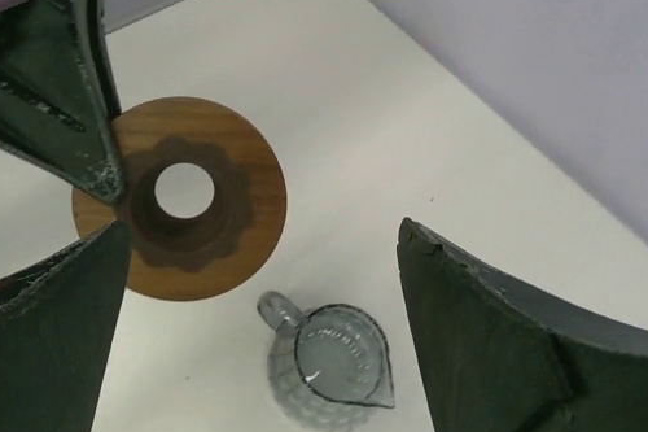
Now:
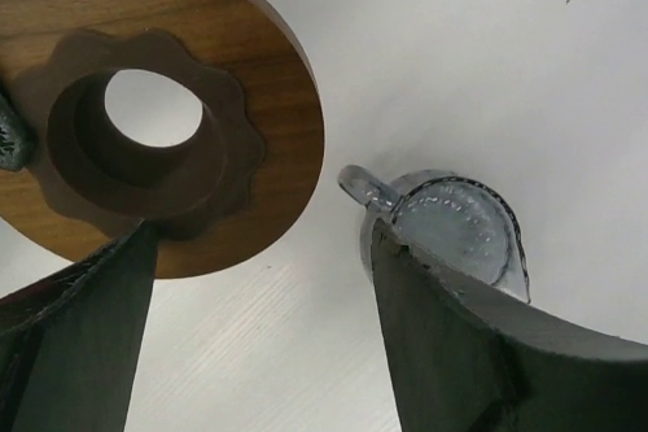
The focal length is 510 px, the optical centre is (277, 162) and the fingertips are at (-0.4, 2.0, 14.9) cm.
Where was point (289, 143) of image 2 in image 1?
[266, 217]
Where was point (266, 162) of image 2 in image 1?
[251, 226]
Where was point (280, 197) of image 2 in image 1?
[252, 252]
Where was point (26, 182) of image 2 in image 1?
[108, 216]
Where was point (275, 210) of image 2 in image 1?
[246, 261]
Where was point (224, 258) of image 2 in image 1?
[206, 290]
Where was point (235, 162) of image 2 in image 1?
[234, 223]
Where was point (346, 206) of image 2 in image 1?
[259, 334]
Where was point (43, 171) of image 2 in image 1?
[123, 211]
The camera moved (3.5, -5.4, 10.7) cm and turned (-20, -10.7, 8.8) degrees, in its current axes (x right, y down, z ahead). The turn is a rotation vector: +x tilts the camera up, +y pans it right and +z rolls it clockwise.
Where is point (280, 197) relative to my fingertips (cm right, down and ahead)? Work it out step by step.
In image 1: (252, 252)
Lens distortion: small
With the camera's turn undone = (252, 252) rotated by (20, 10.7, -8.8) degrees = (349, 68)
Parallax in y = 68 − 197 = -129 px
Pixels from centre = 68 − 162 = -94 px
Depth = (focal length × move down − pixels from centre × move ahead) / parallax = (510 × (-5.4) − (-94) × 10.7) / (-129) = (-2754 − (-1005.8)) / (-129) = -1748.2 / (-129) = 13.6 cm
Right of the camera = (x − centre x) × depth / focal length = (280 − 277) × 13.6 / 510 = 0.1 cm
Down from the camera = (y − centre y) × depth / focal length = (197 − 162) × 13.6 / 510 = 0.9 cm
Offset = (right, down, depth) − fingertips = (0.1, 0.9, 13.6) − (-0.4, 2.0, 14.9) = (0.5, -1.1, -1.3) cm
Between the fingers? maybe
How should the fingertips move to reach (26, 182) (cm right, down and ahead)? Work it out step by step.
In image 1: (108, 216)
Lens distortion: small
With the camera's turn undone = (108, 216) rotated by (20, 10.7, -8.8) degrees = (203, 55)
Parallax in x = 203 − 26 = 177 px
Pixels from centre = 203 − 277 = -74 px
Depth = (focal length × move right − pixels from centre × move ahead) / parallax = (510 × 3.5 − (-74) × 10.7) / 177 = (1785 − (-791.8)) / 177 = 2576.8 / 177 = 14.6 cm
Right of the camera = (x − centre x) × depth / focal length = (26 − 277) × 14.6 / 510 = -7.2 cm
Down from the camera = (y − centre y) × depth / focal length = (182 − 162) × 14.6 / 510 = 0.6 cm
Offset = (right, down, depth) − fingertips = (-7.2, 0.6, 14.6) − (-0.4, 2.0, 14.9) = (-6.8, -1.4, -0.3) cm
Between the fingers? no
